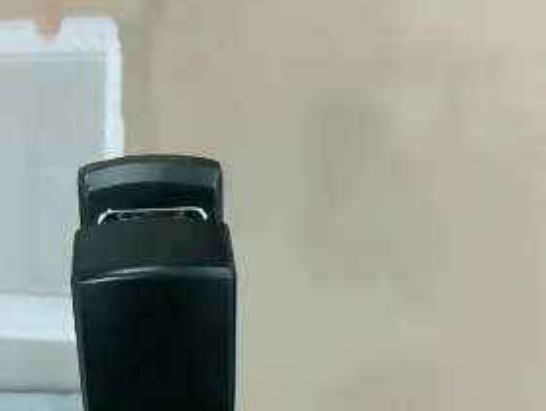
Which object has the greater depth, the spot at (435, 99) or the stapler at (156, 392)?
The spot at (435, 99).
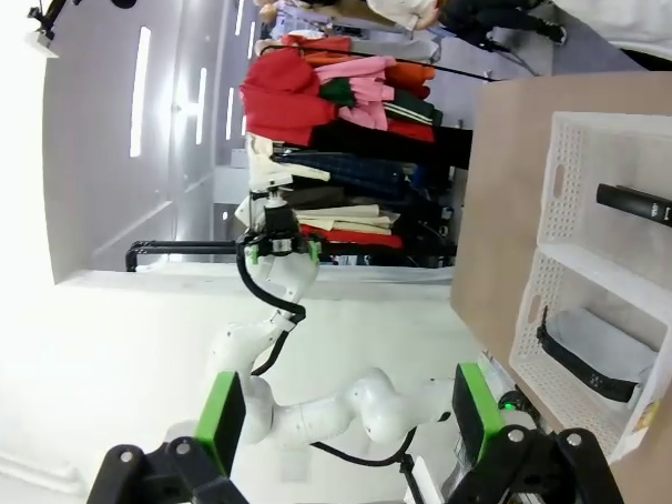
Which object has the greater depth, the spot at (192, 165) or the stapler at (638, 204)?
The spot at (192, 165).
